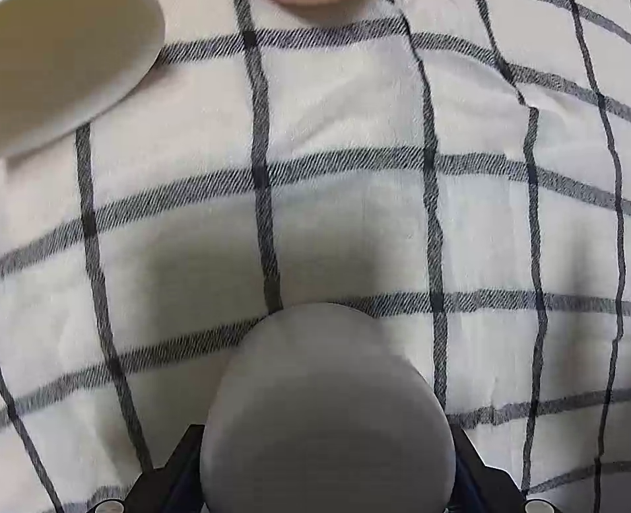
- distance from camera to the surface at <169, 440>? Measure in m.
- 0.134 meters.
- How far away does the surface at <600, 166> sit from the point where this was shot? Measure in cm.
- 15.3 centimeters.
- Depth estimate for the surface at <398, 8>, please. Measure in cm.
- 13.1 centimeters.
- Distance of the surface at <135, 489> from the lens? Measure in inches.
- 2.8 inches.
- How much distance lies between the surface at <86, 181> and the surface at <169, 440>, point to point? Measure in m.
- 0.099 meters.
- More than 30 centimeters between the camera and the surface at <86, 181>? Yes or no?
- No.
